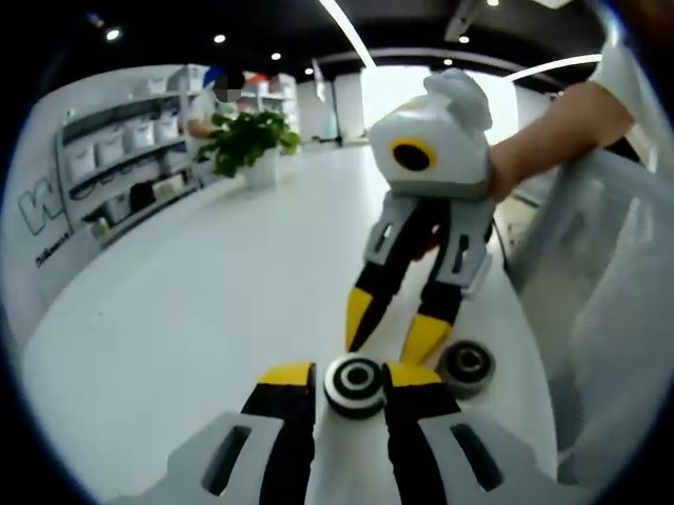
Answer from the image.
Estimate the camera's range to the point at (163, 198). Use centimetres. 167
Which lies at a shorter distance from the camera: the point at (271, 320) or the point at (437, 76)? point at (437, 76)
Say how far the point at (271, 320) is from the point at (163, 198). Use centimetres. 239
